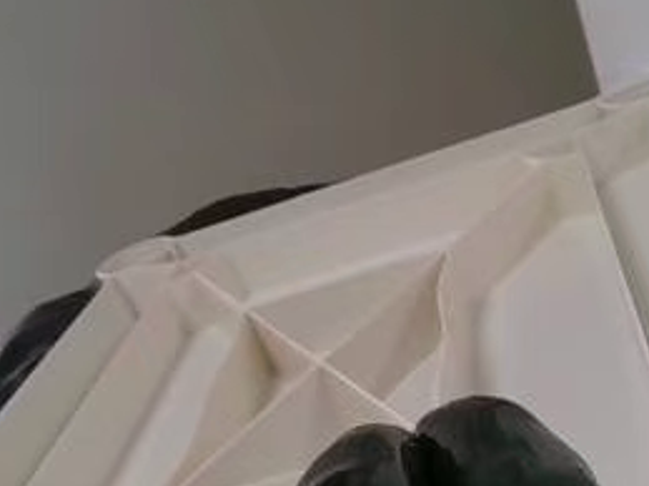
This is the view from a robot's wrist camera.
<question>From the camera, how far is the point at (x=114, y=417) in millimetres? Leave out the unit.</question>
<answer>448</answer>
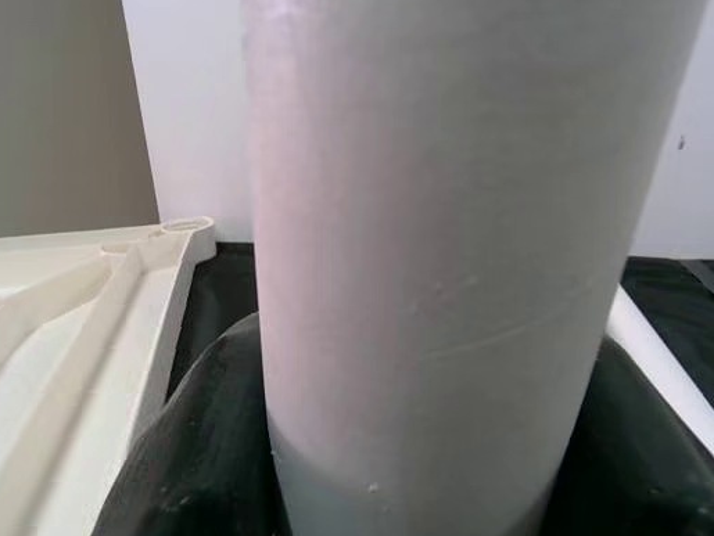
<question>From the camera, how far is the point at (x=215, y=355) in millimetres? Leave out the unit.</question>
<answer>69</answer>
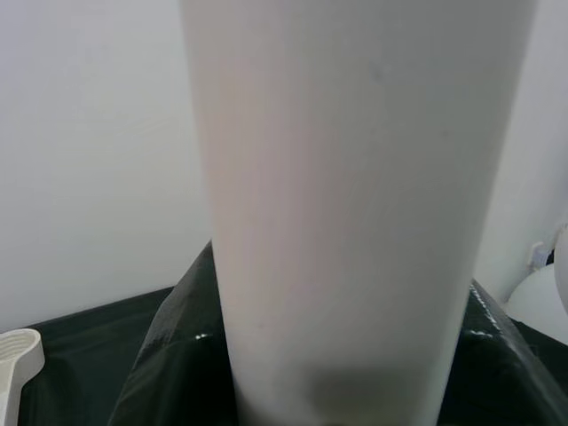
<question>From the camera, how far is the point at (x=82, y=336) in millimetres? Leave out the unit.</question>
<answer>513</answer>
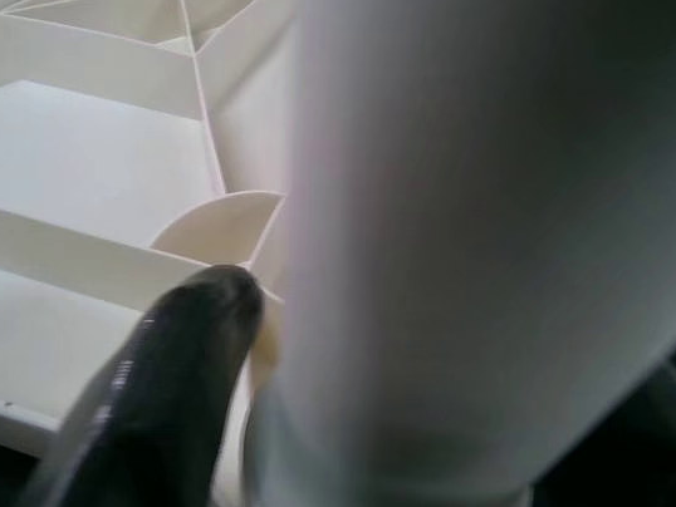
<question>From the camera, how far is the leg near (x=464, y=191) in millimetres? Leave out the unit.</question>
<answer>44</answer>
